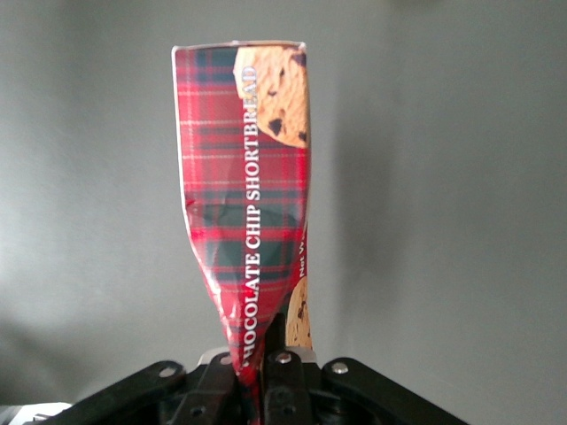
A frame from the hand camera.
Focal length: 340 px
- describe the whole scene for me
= A red tartan package of chocolate chip shortbread is standing upright in a black gripper at the bottom of the frame. It narrows towards the gripper and has cookie pictures printed on it. Behind it is a plain grey background with soft shadows.
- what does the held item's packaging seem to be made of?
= Glossy printed card or plastic film
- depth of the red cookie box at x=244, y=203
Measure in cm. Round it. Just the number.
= 11
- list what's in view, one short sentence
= A red tartan shortbread package, a black gripper with silver-coloured screws, a grey background and a bright white patch at bottom left.
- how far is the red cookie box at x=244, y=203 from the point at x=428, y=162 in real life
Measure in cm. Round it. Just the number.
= 33
